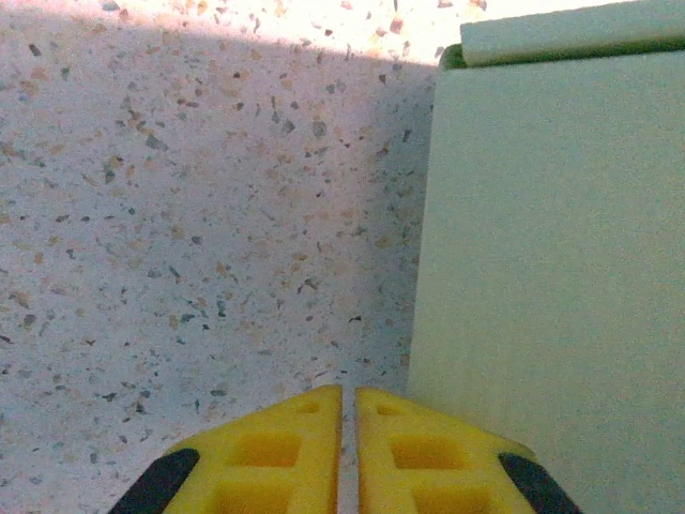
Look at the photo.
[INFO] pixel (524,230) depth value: 7.7 cm
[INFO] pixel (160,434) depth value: 10.4 cm
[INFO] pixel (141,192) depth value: 9.1 cm
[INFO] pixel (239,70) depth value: 9.0 cm
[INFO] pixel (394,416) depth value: 7.4 cm
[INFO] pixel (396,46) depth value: 9.5 cm
